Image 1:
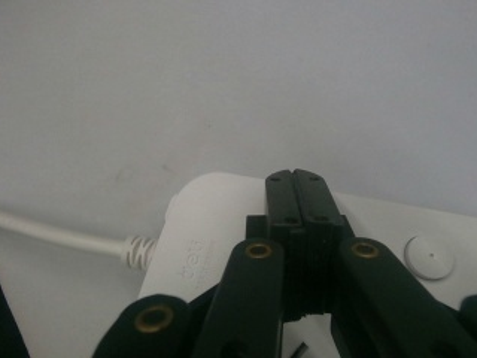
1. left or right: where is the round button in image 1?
right
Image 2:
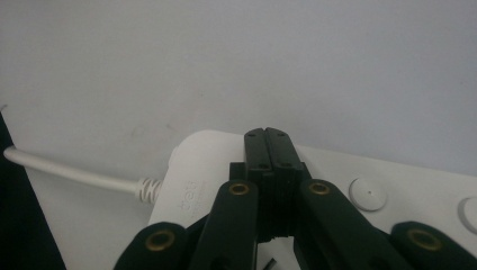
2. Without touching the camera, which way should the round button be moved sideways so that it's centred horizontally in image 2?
left
